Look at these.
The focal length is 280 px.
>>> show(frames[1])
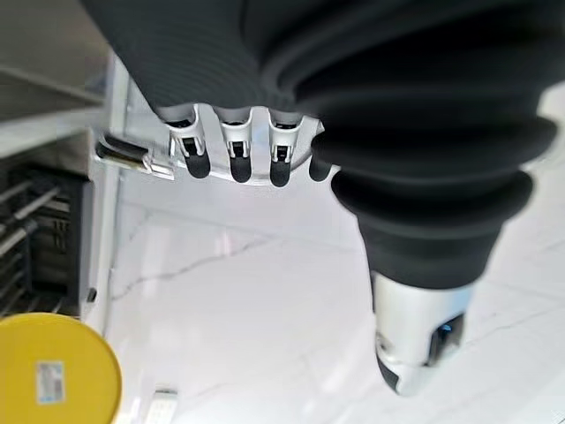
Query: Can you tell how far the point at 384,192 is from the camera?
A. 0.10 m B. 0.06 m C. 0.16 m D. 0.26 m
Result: B. 0.06 m
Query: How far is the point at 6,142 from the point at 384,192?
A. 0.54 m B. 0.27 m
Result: B. 0.27 m
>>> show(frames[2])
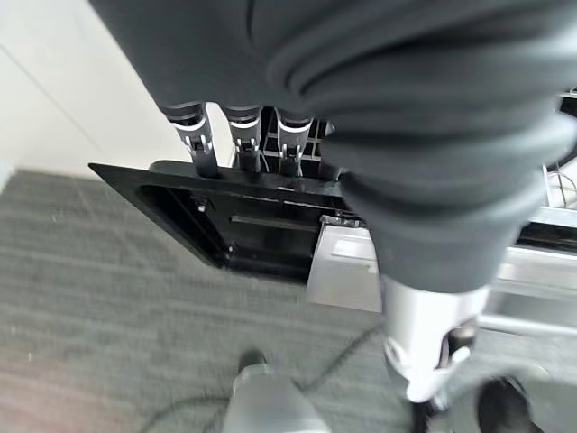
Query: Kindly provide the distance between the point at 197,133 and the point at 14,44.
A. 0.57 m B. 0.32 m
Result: A. 0.57 m
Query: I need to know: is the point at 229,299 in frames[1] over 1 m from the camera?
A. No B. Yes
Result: A. No
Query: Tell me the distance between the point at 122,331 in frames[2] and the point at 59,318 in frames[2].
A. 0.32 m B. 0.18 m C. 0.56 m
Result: B. 0.18 m
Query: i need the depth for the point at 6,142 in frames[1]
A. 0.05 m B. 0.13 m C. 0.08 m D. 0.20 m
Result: D. 0.20 m
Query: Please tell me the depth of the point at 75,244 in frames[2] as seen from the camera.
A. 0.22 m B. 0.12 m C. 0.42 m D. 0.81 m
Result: D. 0.81 m
